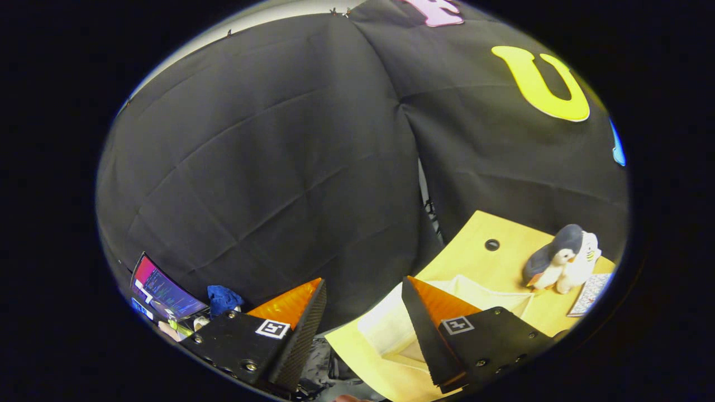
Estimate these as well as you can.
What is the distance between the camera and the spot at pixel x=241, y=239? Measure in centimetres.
~57.1 centimetres
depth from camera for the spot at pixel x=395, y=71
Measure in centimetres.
~57.2 centimetres
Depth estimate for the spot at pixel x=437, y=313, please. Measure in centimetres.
~8.1 centimetres
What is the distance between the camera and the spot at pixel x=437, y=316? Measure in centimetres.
~7.8 centimetres
